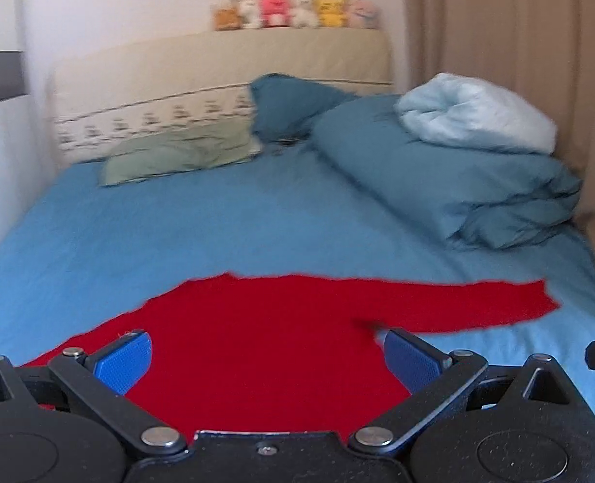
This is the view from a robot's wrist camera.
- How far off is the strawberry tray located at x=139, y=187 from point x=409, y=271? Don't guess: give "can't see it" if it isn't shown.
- can't see it
- Point to a bed, then give the depth in millimetres. Don't guess: give "can't see it" if it isn't shown.
- x=184, y=224, 934 millimetres
- As seen in the photo, which lies farther from the camera: point x=122, y=109 or point x=221, y=297?
- Point x=122, y=109
- Find a red sweater. Give the pixel, then the depth in millimetres. Don't guess: give "can't see it" if it isn't shown.
- x=262, y=350, 520 millimetres
